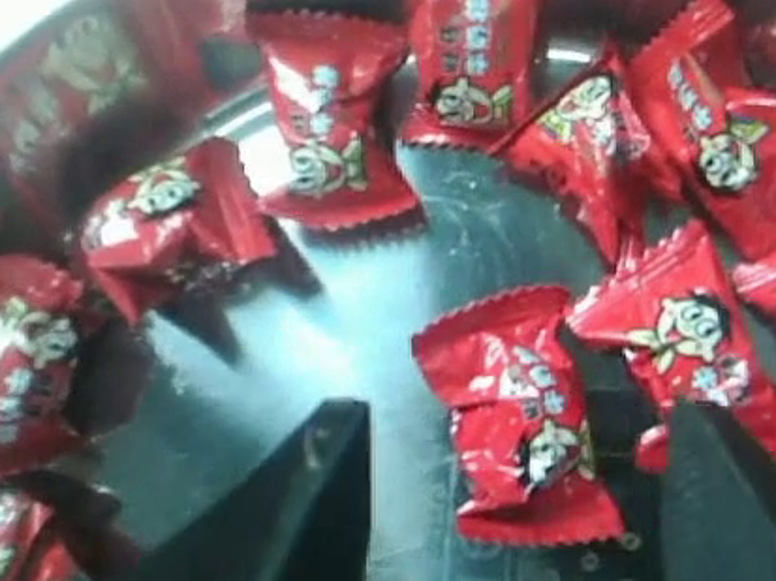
Approach-axis distance from fingertips to the red candies at (x=517, y=410), please. Report lengths in m. Roughly is fine.
Answer: 0.03 meters
